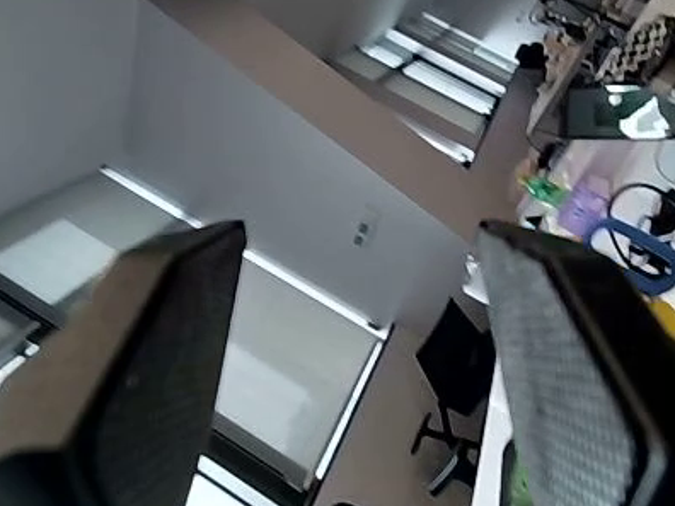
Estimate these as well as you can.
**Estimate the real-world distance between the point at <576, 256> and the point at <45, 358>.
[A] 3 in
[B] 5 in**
[A] 3 in

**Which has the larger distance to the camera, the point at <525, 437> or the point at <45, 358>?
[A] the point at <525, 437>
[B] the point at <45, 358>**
[A] the point at <525, 437>

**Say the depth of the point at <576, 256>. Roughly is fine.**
3 in

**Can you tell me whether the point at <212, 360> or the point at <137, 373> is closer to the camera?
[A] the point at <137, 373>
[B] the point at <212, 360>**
[A] the point at <137, 373>

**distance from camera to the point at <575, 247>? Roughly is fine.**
3 in

